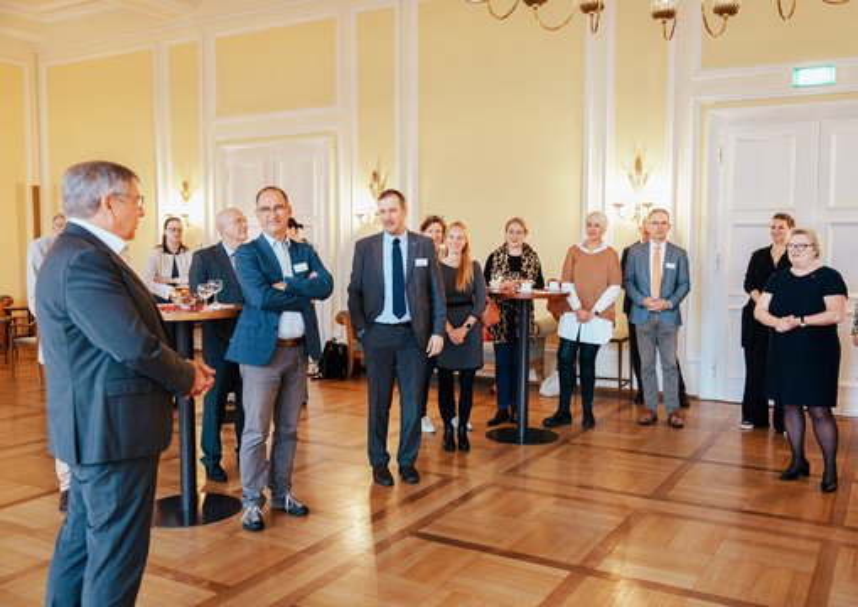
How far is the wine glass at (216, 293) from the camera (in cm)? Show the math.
Opposite edges: (216, 279), (217, 304)
Real size ≈ 13.2 cm
Size in pixels = √((217 − 216)² + (304 − 279)²) = 25 px
Focal length ≈ 840 px
Distance = focal length × real size ÷ size in pixels = 840 × 13.2 ÷ 25 = 443.5 cm
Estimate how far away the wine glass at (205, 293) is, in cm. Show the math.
Opposite edges: (205, 283), (205, 305)
Real size ≈ 11.5 cm
Size in pixels = 305 − 283 = 22 px
Distance = focal length × real size ÷ size in pixels = 840 × 11.5 ÷ 22 = 439.1 cm
